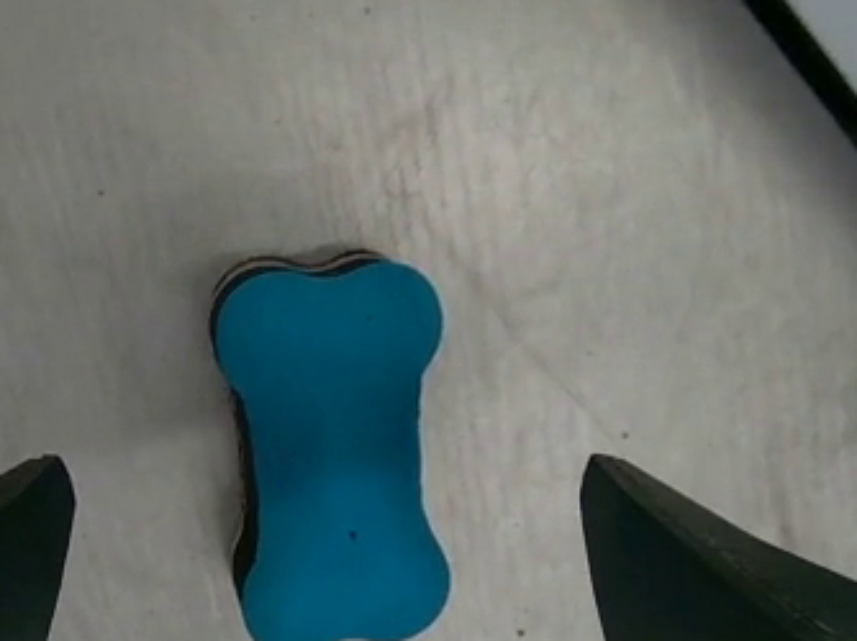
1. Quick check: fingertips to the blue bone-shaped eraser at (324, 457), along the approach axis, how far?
about 17 mm
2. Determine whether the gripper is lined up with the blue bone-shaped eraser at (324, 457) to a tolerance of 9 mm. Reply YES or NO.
NO
